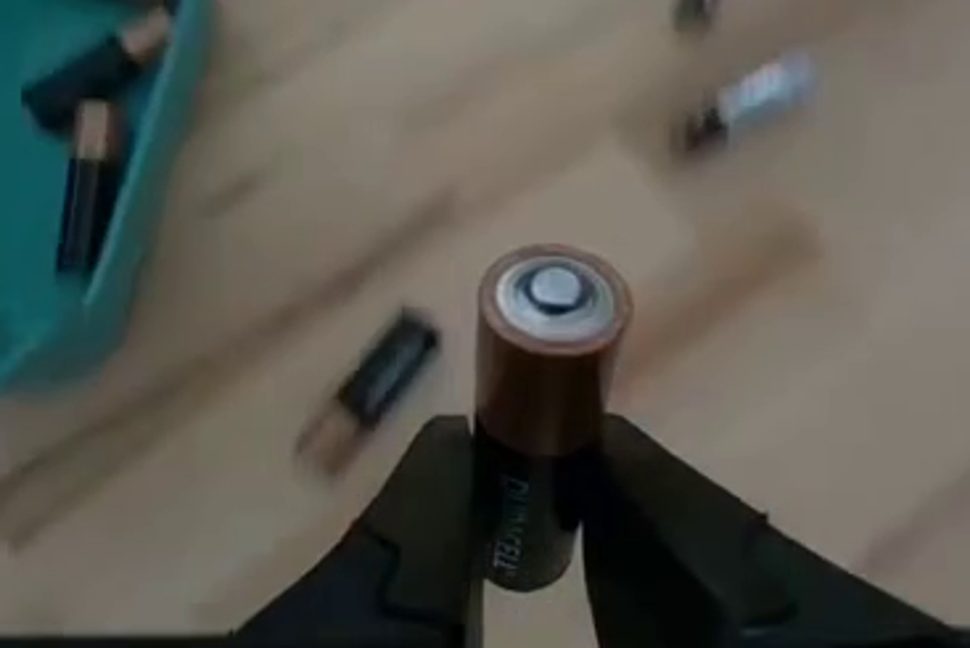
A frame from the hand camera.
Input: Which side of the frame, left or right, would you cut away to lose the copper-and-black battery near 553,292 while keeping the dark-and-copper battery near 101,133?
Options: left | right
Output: right
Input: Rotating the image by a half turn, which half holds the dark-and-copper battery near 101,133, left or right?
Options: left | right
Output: right
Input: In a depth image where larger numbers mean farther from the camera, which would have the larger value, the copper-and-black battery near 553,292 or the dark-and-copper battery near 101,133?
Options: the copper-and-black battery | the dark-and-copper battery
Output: the dark-and-copper battery
